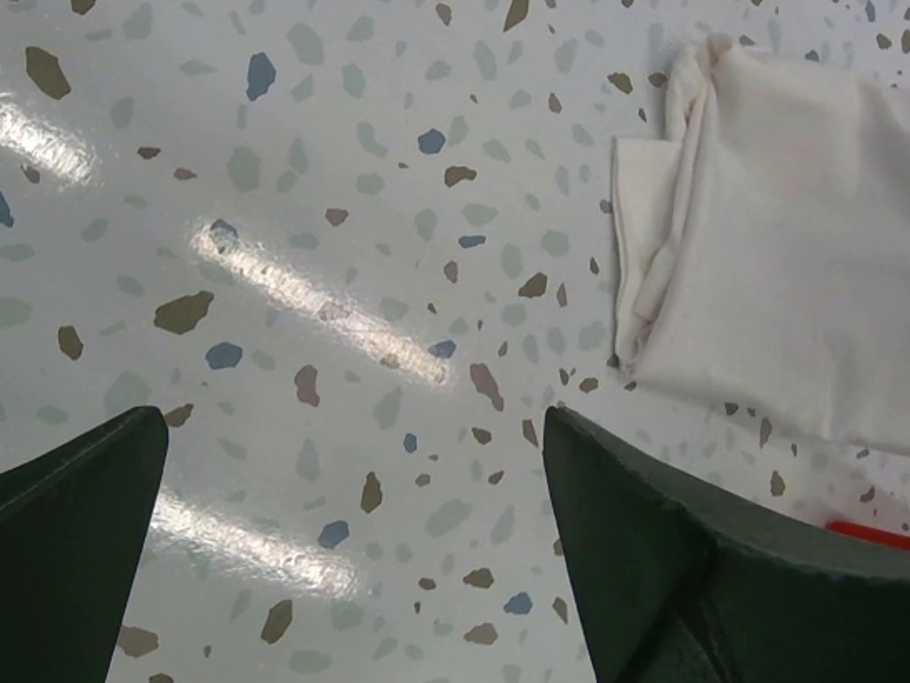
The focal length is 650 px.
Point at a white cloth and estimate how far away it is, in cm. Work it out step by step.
Pixel: (764, 219)
Endpoints: (760, 50), (760, 410)
Span in the image = 410 − 50 = 360 px
Actual span ≈ 22.2 cm
Depth = focal length × actual span ÷ span in the image = 650 × 22.2 ÷ 360 = 40.1 cm
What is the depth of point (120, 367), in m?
0.265
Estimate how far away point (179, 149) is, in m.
0.273
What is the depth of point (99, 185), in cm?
26.0
